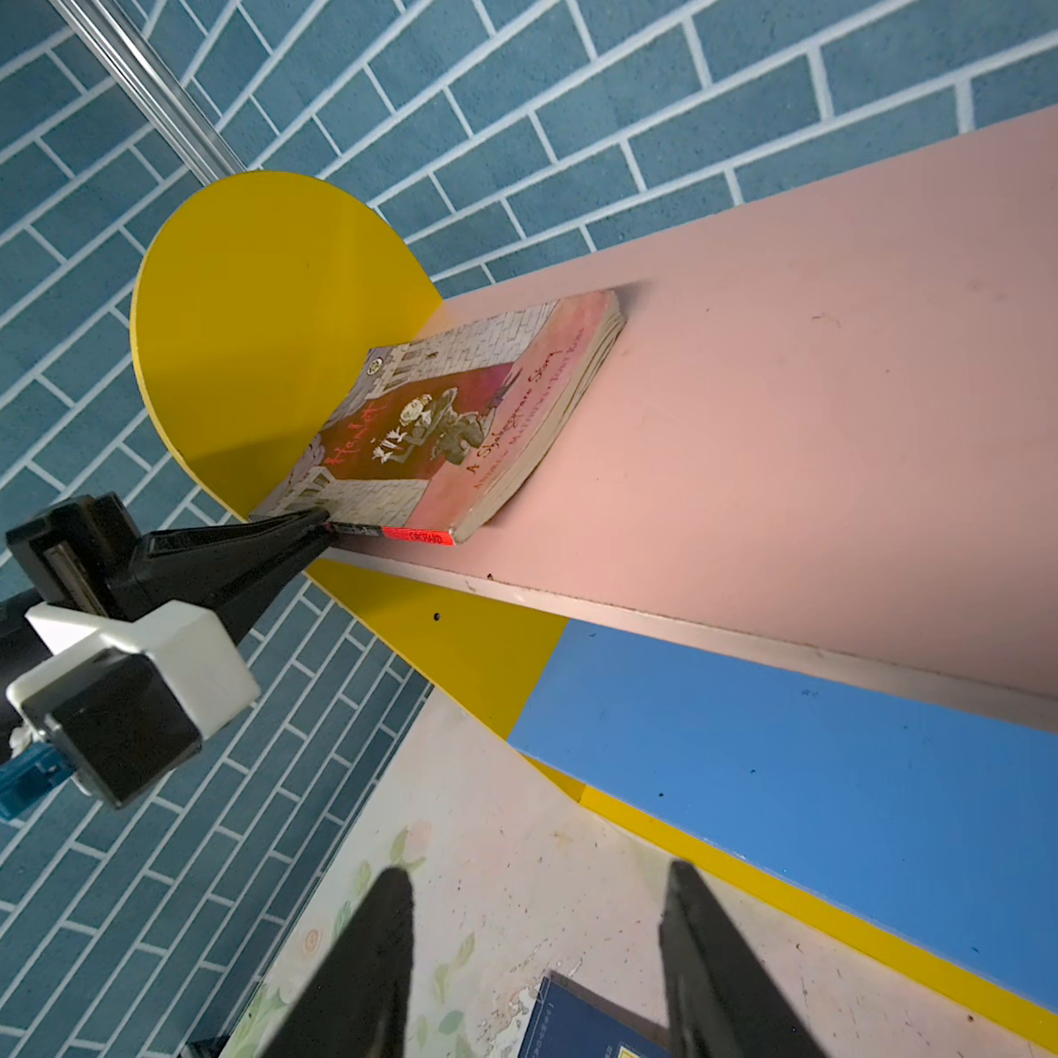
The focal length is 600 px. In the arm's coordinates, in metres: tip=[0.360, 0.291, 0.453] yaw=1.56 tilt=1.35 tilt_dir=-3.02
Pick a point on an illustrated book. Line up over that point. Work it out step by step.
Illustrated book: pixel (471, 403)
Where the gripper would land: (615, 954)
Gap right in the image ≈ -0.037 m
Gap up in the image ≈ 0.207 m
Image right, in the arm's axes = (cos(yaw), sin(yaw)) = (cos(1.56), sin(1.56)) = (0.011, 1.000)
Image up, in the arm's axes = (-sin(yaw), cos(yaw)) = (-1.000, 0.011)
Move = gap right × image right + gap up × image up = -0.037 × (0.011, 1.000) + 0.207 × (-1.000, 0.011) = (-0.207, -0.035) m
New position = tip + move = (0.360, 0.291) + (-0.207, -0.035) = (0.153, 0.256) m
Distance to move = √((-0.207)² + (-0.035)²) = 0.210 m
Lined up before moving (within 0.02 m)? 0.210 ≥ 0.02, so no
